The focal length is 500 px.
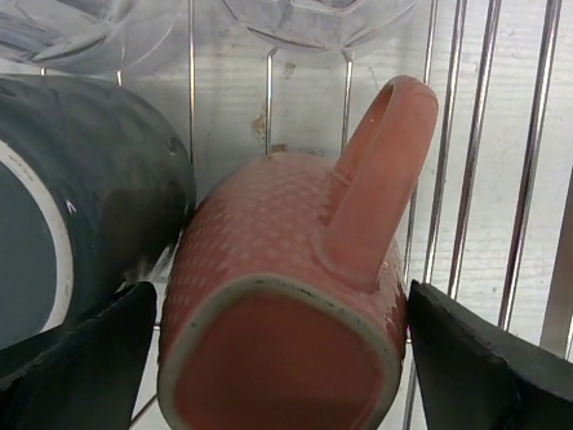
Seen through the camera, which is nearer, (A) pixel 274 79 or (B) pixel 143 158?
(B) pixel 143 158

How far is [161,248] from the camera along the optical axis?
170mm

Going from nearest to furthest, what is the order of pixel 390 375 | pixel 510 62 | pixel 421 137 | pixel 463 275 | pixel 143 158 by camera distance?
pixel 390 375 < pixel 421 137 < pixel 143 158 < pixel 510 62 < pixel 463 275

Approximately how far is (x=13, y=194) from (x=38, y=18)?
0.152ft

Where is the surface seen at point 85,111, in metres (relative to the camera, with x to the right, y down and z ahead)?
(-0.057, -0.029, 0.146)

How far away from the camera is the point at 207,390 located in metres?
0.112

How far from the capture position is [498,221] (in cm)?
23.1

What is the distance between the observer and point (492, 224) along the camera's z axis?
0.760 feet

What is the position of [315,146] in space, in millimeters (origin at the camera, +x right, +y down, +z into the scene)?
(13, -31, 227)

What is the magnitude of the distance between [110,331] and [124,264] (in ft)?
0.094

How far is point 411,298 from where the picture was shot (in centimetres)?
13.3

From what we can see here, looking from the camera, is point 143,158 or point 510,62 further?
point 510,62

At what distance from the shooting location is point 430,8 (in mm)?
210

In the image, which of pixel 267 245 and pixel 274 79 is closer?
pixel 267 245

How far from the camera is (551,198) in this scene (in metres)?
0.227

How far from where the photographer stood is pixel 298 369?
0.358 ft

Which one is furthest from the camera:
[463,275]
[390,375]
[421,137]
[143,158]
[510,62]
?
[463,275]

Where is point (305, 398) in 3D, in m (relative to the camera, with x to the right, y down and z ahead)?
(0.004, 0.041, 0.111)

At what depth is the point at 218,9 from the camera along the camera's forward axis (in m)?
0.214

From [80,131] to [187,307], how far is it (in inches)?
2.26

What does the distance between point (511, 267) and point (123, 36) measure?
196mm

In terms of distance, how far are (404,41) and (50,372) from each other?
0.608ft

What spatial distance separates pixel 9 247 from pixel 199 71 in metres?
0.124
